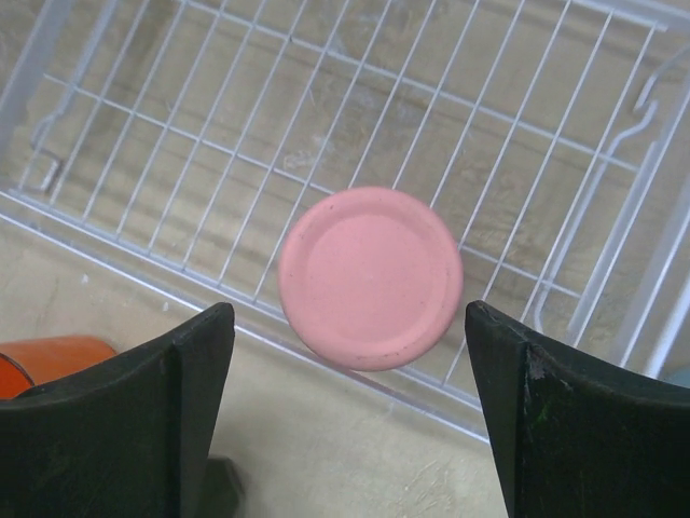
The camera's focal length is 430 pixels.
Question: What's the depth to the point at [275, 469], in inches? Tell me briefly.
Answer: Depth: 12.3 inches.

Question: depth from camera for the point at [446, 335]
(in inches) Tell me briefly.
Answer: Roughly 11.9 inches from the viewpoint.

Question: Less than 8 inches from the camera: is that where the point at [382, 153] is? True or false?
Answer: false

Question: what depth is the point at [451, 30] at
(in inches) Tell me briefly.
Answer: Somewhere near 12.3 inches.

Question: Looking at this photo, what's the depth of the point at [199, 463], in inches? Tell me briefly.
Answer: Close to 4.6 inches.

